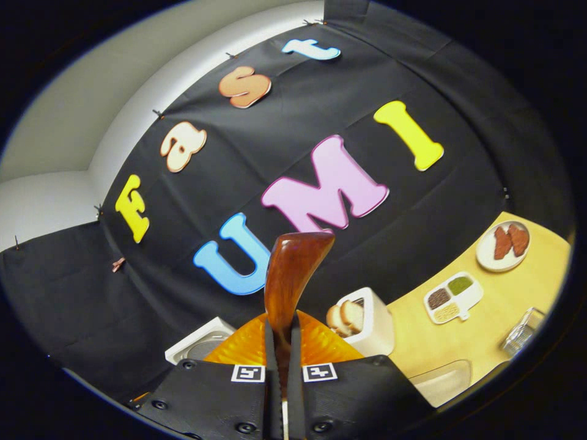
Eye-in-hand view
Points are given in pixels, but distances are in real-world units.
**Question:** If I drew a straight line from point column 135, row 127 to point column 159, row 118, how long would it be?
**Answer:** 212 millimetres

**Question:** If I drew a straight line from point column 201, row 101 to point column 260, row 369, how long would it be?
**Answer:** 983 millimetres

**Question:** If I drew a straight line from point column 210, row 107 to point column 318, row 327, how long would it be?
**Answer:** 908 millimetres

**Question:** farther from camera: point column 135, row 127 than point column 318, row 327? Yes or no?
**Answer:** Yes

